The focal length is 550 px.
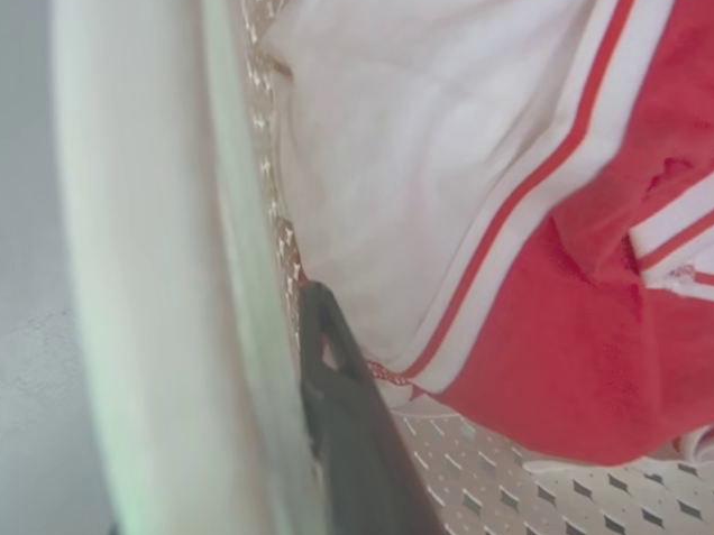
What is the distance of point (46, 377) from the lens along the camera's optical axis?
0.309 meters

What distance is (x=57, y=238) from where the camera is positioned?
0.304 m

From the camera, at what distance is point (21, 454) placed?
30.9 cm

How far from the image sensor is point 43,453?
311 millimetres

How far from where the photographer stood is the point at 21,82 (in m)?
0.300

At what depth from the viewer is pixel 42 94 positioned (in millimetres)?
298

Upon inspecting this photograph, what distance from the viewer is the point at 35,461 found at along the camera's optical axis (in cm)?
31.1

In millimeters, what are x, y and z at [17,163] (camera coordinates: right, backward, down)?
(-198, -299, -61)

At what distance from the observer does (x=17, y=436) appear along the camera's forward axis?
308mm

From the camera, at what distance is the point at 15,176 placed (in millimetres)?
300
